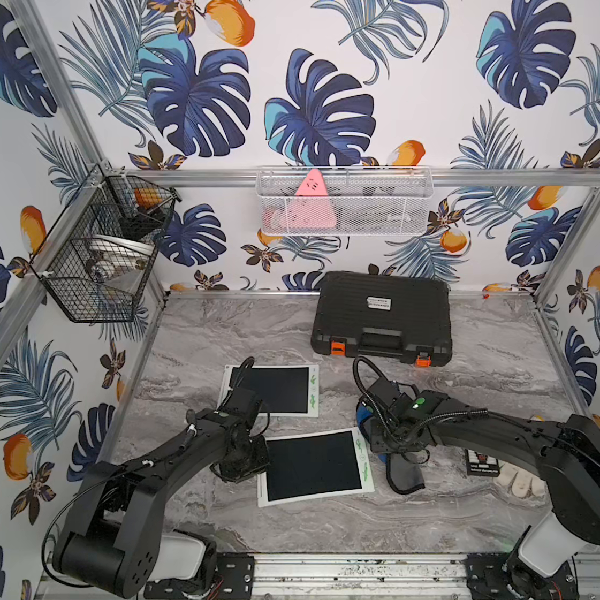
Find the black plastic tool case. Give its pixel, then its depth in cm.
(370, 314), 110.9 cm
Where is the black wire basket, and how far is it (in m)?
(98, 263), 0.849 m
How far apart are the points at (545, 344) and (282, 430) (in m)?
0.79
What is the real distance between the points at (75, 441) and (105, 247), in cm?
43.2
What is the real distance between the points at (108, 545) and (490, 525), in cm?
71.1
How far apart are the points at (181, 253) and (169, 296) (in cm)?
16.7
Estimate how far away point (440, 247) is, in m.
1.15
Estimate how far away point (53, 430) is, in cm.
80.3
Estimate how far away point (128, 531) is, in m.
0.43
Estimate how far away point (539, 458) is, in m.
0.48
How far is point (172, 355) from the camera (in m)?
1.10
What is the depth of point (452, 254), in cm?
117.3
